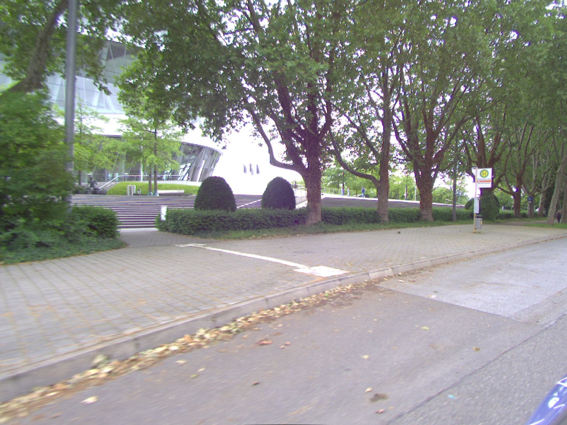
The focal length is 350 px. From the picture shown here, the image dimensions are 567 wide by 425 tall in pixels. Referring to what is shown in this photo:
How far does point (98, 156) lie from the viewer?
3750 cm

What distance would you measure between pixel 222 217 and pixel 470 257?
31.6 feet

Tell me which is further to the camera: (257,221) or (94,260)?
(257,221)

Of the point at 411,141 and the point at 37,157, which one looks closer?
the point at 37,157

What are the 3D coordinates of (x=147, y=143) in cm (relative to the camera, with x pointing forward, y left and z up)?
(3407, 1316, 642)

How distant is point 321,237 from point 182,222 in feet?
19.4

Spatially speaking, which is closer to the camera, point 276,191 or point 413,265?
point 413,265

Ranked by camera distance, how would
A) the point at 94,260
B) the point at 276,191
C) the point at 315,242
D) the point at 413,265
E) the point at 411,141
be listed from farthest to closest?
the point at 411,141, the point at 276,191, the point at 315,242, the point at 413,265, the point at 94,260

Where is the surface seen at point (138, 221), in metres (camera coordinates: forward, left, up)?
(21.27, 8.73, -0.53)

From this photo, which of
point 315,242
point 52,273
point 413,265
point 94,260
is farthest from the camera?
point 315,242

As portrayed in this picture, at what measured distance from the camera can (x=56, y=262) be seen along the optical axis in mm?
7385

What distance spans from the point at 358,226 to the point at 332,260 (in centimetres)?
1181

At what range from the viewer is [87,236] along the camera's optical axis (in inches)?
404

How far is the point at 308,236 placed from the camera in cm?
1479

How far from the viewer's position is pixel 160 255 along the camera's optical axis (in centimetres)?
866

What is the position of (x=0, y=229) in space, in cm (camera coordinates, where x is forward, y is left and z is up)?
(942, 752, -43)

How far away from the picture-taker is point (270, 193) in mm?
19394

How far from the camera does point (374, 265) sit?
7.89 m

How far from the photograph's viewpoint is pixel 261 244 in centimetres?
1154

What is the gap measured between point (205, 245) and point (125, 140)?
2545cm

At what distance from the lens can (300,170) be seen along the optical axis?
1848 centimetres

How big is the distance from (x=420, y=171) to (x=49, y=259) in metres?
27.5

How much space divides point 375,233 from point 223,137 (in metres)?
11.5
